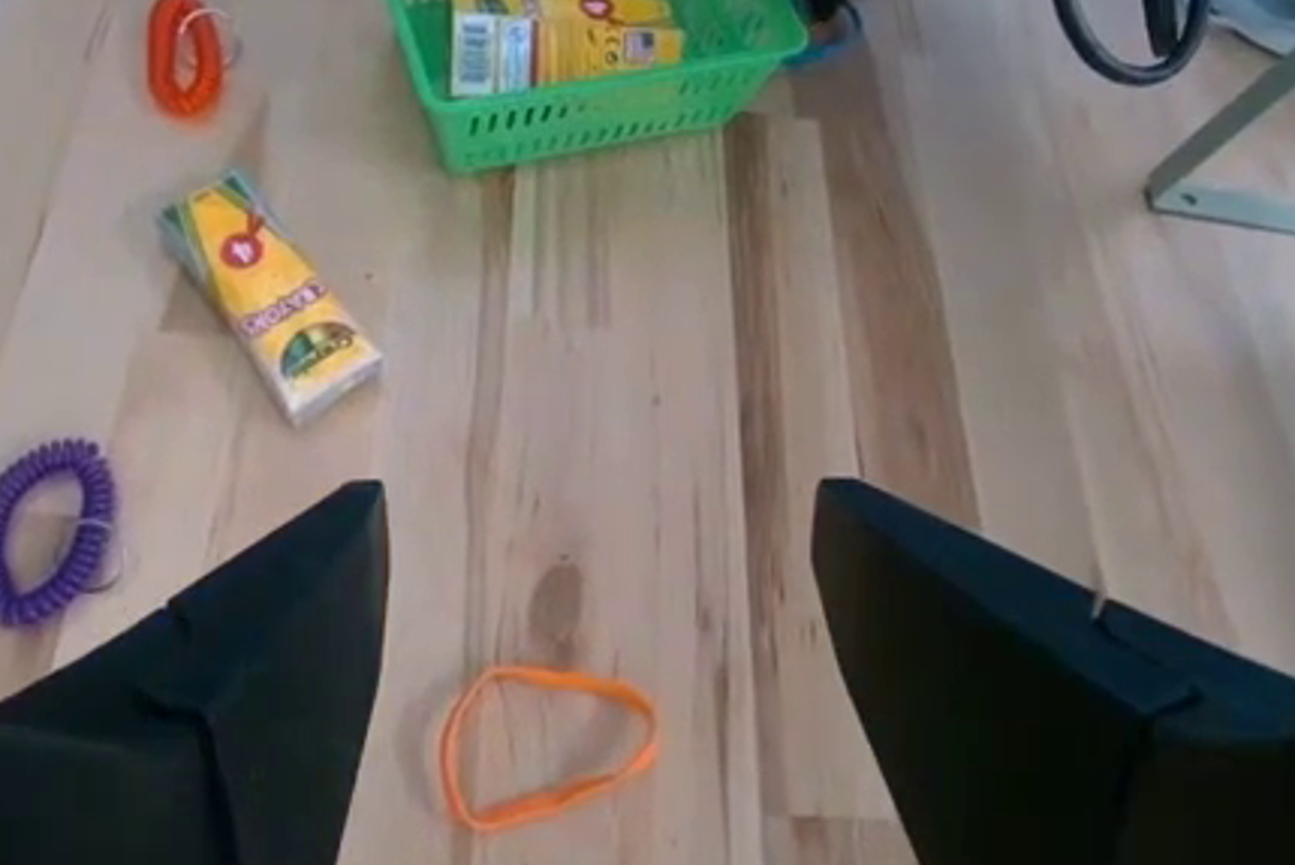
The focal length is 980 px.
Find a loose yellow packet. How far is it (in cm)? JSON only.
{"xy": [272, 302], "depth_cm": 34.1}
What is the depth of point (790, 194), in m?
0.410
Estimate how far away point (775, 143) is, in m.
0.422
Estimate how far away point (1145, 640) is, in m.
0.068
